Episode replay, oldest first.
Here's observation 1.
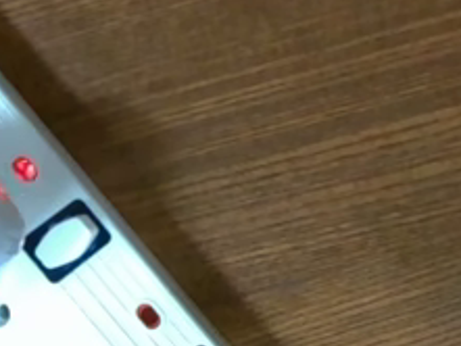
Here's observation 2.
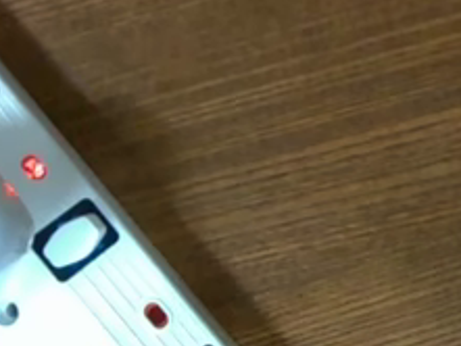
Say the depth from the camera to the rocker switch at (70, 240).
19.3 centimetres
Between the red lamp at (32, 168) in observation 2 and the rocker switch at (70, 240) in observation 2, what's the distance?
2.4 centimetres
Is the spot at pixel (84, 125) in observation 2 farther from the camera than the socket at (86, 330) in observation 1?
yes
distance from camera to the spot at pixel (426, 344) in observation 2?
20.4 centimetres
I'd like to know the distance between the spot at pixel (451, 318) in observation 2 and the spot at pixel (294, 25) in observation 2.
10.4 centimetres
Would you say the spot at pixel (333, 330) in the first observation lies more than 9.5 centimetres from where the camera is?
yes
